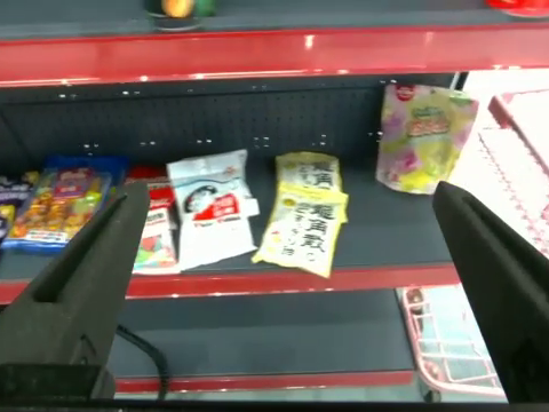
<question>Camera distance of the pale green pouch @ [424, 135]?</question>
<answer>Estimated at 72.9 centimeters.</answer>
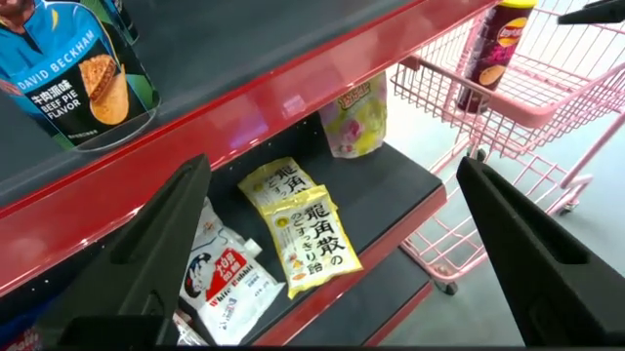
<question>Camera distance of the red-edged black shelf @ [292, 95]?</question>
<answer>Estimated at 24.0 centimeters.</answer>
